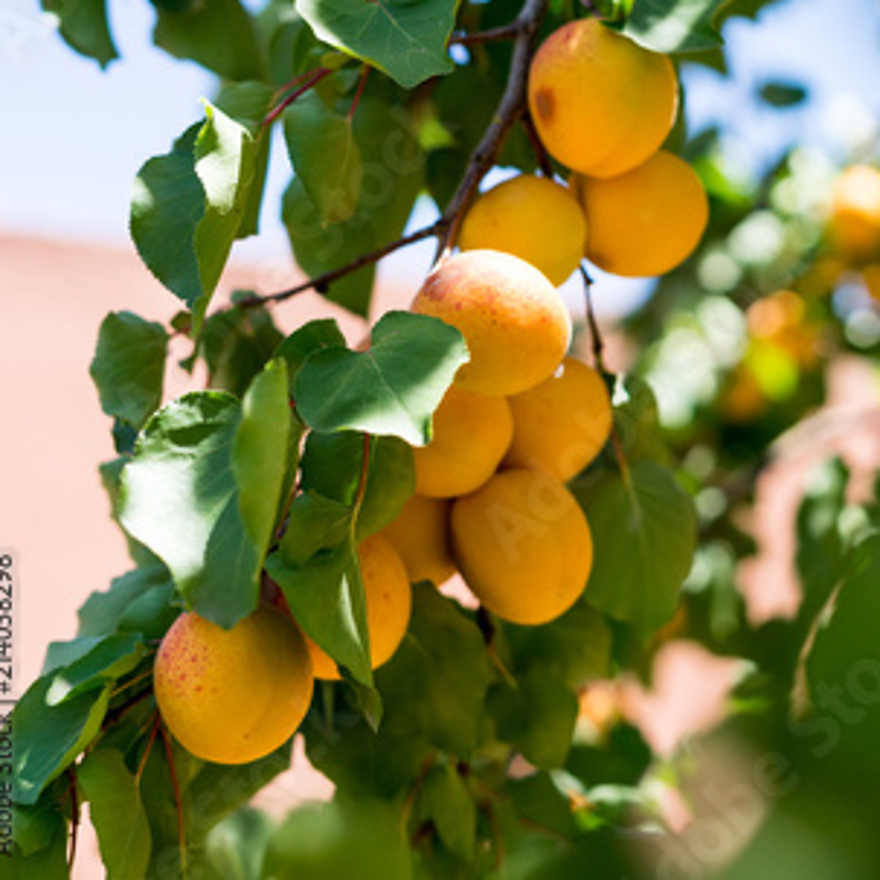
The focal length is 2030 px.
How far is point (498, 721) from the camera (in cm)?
68.5
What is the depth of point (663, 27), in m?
0.624
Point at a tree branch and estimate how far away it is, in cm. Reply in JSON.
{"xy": [341, 268], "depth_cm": 63.8}
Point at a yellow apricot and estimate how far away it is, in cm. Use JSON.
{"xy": [233, 683], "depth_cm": 53.9}
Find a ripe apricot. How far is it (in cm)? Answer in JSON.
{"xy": [602, 100], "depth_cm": 61.3}
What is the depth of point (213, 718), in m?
0.543
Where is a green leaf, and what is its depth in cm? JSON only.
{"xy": [196, 503], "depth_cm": 52.8}
